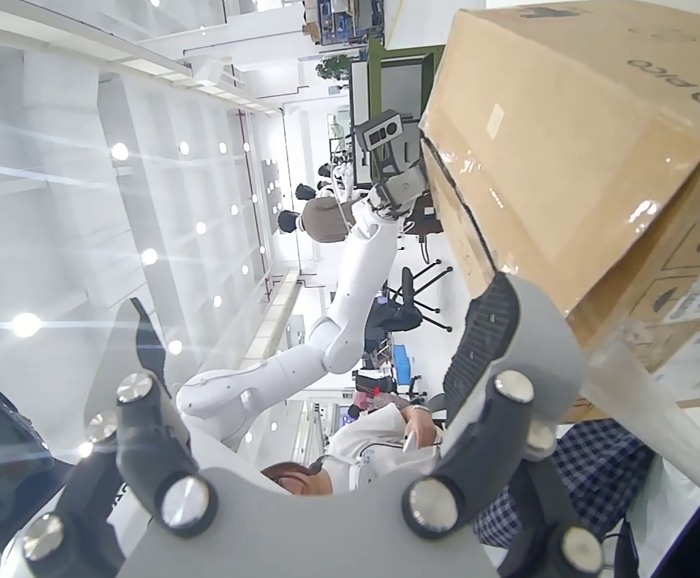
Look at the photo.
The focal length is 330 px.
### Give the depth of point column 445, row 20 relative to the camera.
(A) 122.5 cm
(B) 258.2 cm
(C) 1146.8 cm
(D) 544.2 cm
B

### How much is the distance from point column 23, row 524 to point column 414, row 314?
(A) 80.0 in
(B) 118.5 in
B

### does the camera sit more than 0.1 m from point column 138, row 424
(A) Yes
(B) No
B

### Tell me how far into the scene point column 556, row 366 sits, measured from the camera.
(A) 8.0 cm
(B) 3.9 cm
A

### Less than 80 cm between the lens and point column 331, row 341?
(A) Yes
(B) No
A

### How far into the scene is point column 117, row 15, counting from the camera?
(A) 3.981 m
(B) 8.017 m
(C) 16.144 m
A

